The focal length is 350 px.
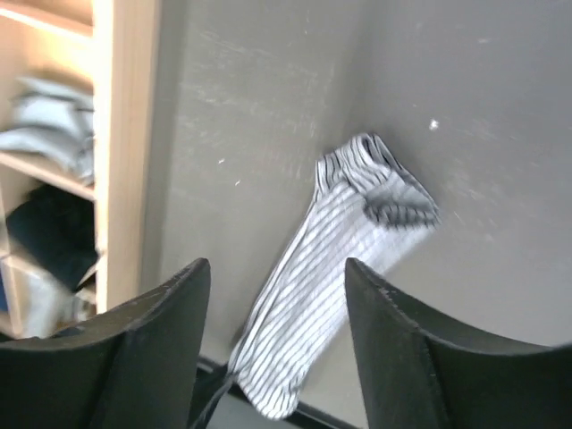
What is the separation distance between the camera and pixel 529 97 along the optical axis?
20.1 centimetres

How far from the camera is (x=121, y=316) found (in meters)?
0.084

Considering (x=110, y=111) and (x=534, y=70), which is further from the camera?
(x=110, y=111)

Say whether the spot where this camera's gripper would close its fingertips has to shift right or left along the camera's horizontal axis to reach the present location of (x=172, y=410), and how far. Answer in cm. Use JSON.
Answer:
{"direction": "left", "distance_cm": 2.7}

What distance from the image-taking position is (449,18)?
197mm

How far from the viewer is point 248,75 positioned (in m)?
0.243

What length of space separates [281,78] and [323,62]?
3.1 cm

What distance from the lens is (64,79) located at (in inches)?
11.10

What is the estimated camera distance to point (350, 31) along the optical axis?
214 mm

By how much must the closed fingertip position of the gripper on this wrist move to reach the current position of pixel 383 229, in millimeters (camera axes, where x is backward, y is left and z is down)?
(-79, -68, -13)

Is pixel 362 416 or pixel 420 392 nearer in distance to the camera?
pixel 420 392

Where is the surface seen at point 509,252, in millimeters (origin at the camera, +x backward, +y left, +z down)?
(-240, -155, 24)

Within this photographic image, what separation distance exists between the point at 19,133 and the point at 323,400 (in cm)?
36.2

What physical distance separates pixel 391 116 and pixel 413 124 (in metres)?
0.015

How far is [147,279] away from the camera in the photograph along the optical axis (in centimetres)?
35.7

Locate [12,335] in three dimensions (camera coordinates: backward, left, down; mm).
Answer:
(-397, 314, 135)

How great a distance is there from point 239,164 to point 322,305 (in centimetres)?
12.6

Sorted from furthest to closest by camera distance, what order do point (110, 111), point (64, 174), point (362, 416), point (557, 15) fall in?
point (362, 416)
point (64, 174)
point (110, 111)
point (557, 15)

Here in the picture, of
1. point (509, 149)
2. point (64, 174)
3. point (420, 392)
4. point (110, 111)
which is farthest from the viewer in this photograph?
point (64, 174)

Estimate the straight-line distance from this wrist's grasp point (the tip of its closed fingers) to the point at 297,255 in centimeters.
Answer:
12.6

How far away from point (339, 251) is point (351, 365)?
0.138 meters

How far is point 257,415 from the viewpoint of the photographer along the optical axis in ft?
1.277

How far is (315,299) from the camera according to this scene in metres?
0.272

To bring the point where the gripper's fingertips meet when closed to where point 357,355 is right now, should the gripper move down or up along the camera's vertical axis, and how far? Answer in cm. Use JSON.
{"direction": "down", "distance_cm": 2.7}

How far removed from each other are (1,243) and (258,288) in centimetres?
24.2

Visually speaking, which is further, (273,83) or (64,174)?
(64,174)

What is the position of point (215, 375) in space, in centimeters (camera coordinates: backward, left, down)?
(-33.2, 6.7, 15.1)
